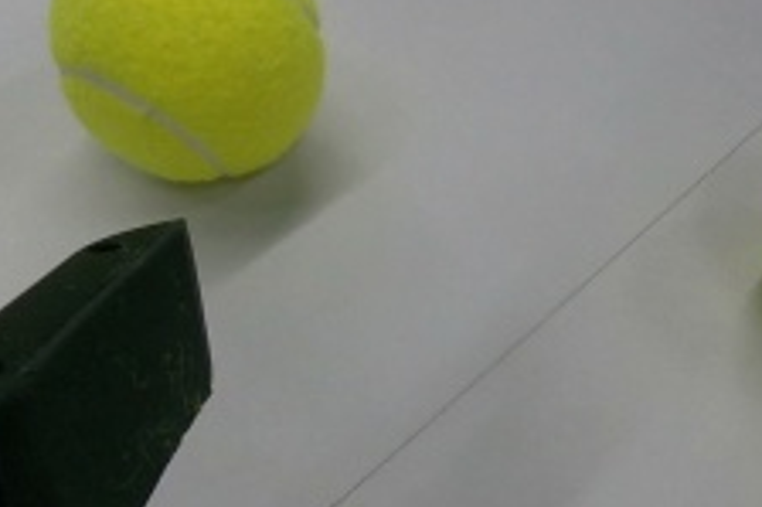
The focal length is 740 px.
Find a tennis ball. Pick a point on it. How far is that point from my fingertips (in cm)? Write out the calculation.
Where the fingertips would meet: pixel (519, 288), depth: about 10.8 cm
Tennis ball: pixel (188, 52), depth: about 16.3 cm
Ahead = object depth - fingertip depth = 16.3 - 10.8 = 5.5 cm
Right of the fingertips: about -7.1 cm
Down from the fingertips: about -5.5 cm
Total distance = sqrt(ahead^2 + right^2 + down^2) = sqrt(5.5^2 + (-7.1)^2 + (-5.5)^2) = 10.5 cm
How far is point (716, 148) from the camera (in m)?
0.25
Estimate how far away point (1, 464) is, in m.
0.06
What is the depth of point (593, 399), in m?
0.19
